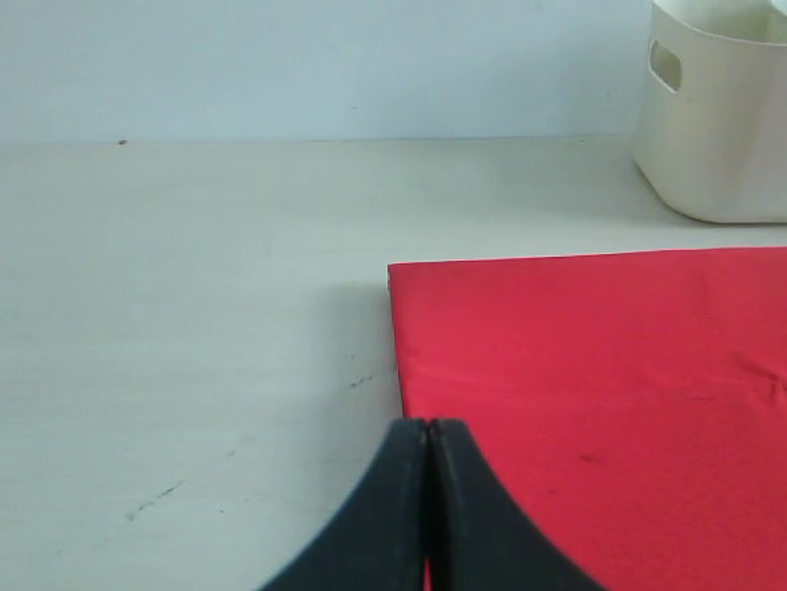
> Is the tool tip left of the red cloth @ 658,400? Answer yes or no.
Yes.
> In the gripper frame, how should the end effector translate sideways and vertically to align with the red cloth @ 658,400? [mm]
Right by 119 mm, down by 102 mm.
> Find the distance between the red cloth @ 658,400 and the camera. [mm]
344 mm.
